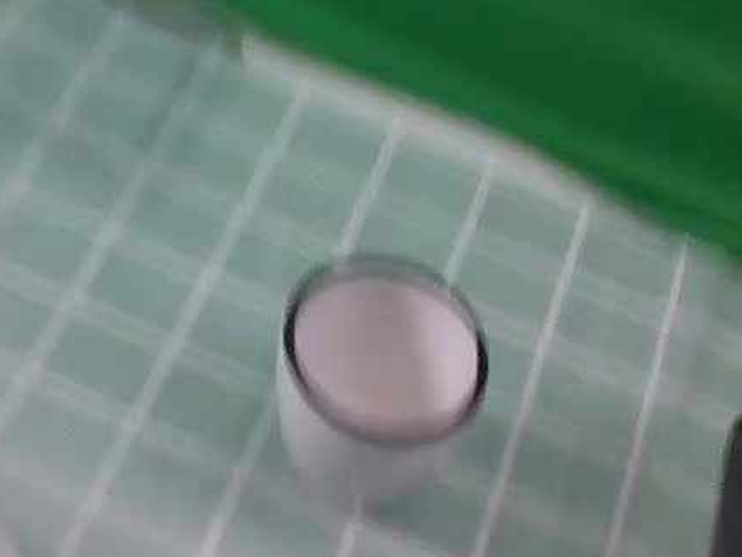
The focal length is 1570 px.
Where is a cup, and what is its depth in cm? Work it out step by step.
Location: (384, 350)
Endpoints: (363, 505), (398, 259)
Size in pixels = √((398 - 363)² + (505 - 259)²) = 248 px
Actual size ≈ 9.7 cm
Depth = focal length · actual size / size in pixels = 1570 · 9.7 / 248 = 61.4 cm
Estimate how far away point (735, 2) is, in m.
0.675
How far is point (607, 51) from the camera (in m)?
0.714
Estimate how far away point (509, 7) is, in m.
0.720
